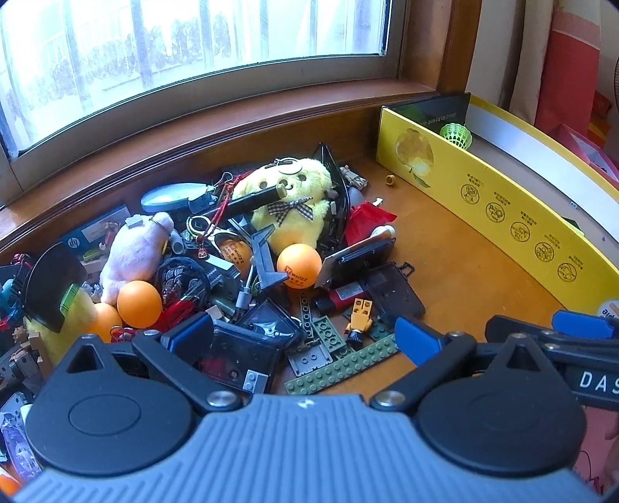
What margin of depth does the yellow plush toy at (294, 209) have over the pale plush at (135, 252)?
About 46 mm.

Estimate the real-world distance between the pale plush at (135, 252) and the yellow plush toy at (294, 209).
roughly 147 mm

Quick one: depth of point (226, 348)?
Roughly 207 mm from the viewpoint.

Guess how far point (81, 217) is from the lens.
Depth: 237 mm.

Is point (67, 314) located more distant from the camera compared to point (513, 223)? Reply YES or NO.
NO.

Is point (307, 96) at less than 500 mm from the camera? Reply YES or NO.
YES.

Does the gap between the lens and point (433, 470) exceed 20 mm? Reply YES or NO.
YES.

